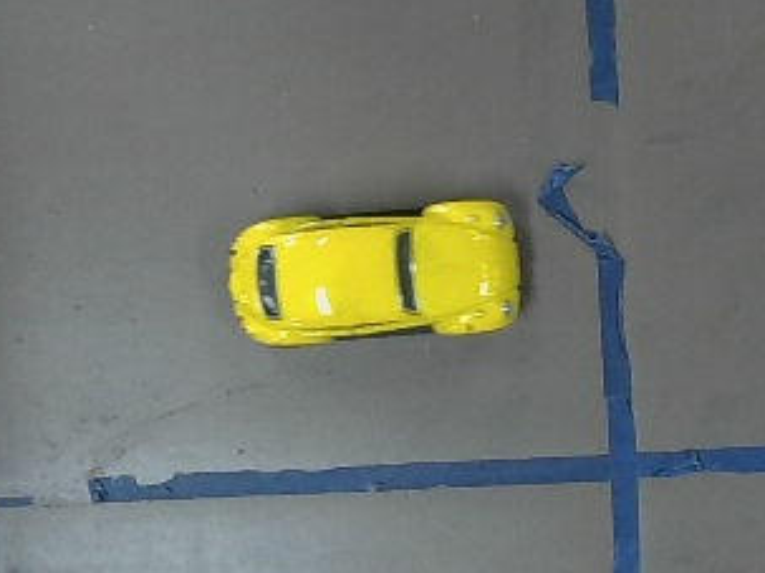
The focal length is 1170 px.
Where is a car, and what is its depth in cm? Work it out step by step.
Location: (438, 268)
Opposite edges: (230, 282), (520, 264)
Span in pixels = √((520 − 230)² + (282 − 264)²) = 291 px
Real span ≈ 10.7 cm
Distance = focal length × real span ÷ span in pixels = 1170 × 10.7 ÷ 291 = 43.0 cm
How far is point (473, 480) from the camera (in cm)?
45.0
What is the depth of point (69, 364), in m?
0.458
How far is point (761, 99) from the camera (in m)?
0.421
